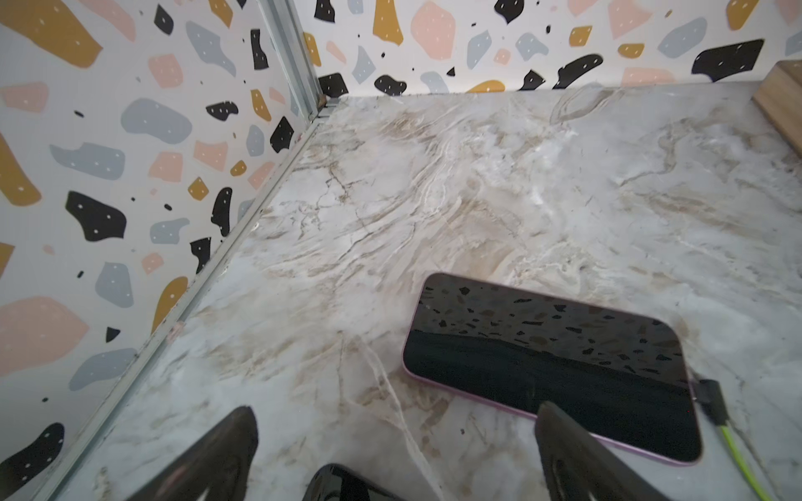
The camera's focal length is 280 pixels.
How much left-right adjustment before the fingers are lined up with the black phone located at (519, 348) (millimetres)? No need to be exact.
Right 72 mm.
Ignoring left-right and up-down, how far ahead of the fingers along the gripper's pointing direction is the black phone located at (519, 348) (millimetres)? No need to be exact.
63 mm.
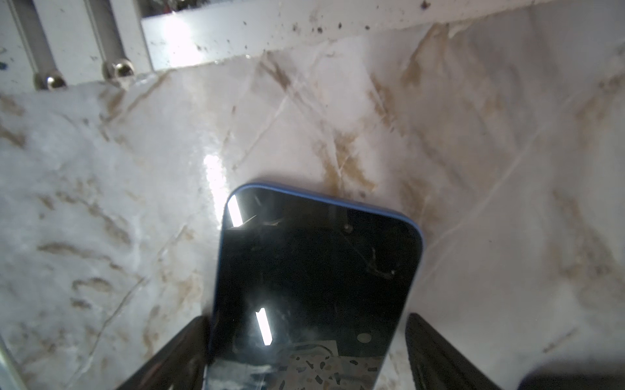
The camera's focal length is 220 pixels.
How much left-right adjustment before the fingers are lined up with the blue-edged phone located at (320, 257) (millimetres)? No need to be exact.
Right 4 mm.
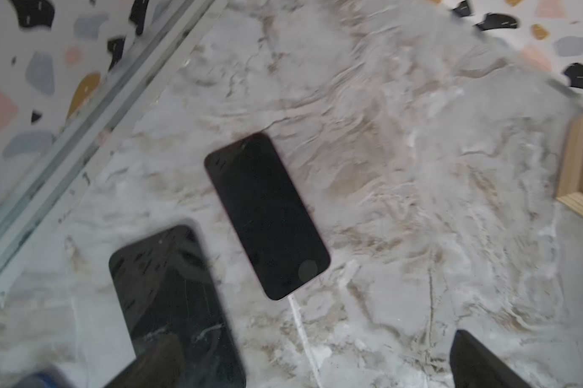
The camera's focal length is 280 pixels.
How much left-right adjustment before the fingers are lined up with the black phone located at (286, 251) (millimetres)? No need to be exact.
Left 29 mm.
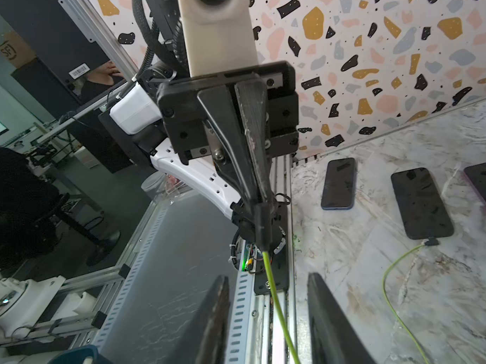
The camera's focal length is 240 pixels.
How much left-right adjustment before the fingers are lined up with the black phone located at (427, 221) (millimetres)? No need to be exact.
Right 275 mm.
